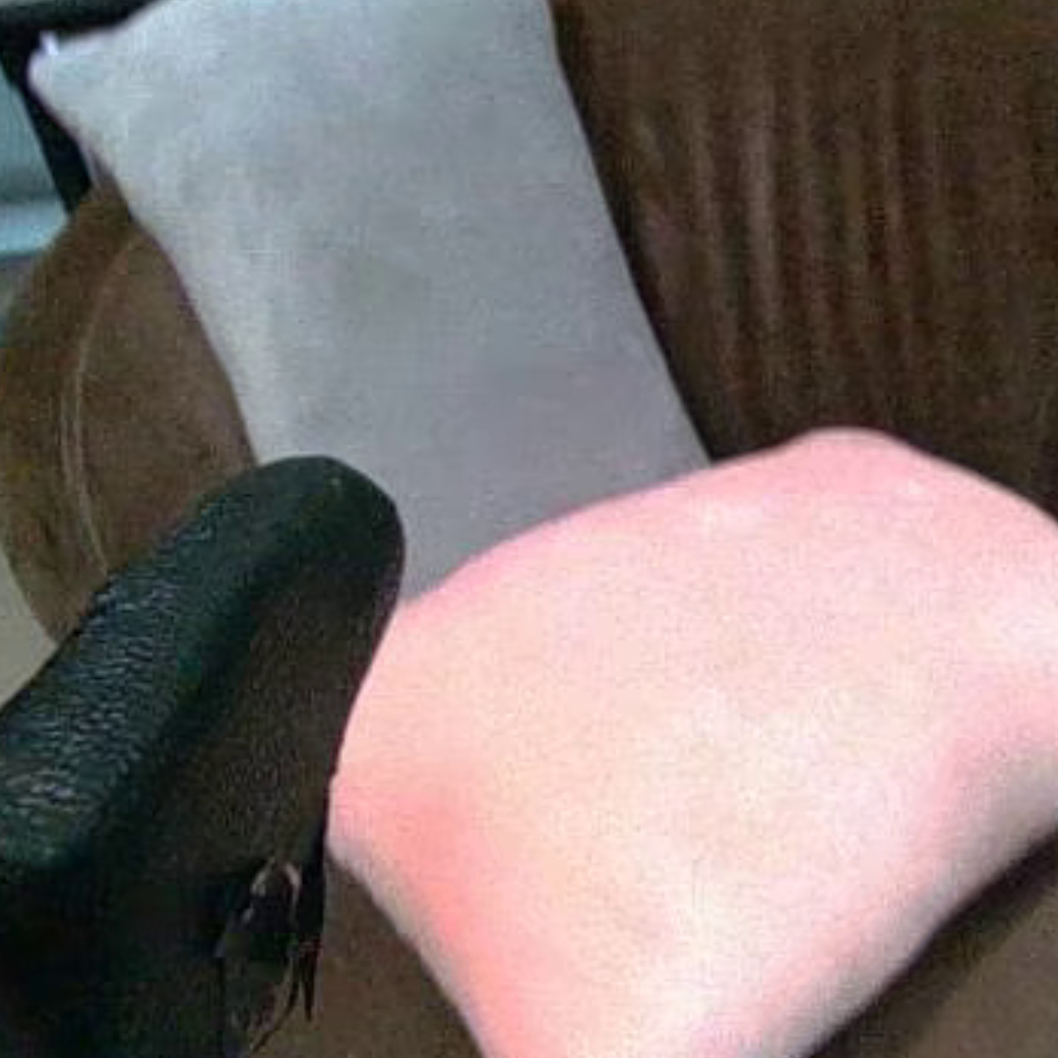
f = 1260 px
From this photo, how wide is the pillow seen at (687,757)?
0.24 meters.

Which one is farther, camera-wise: the pillow seen at (687,757) or the fabric seen at (349,153)?
The fabric.

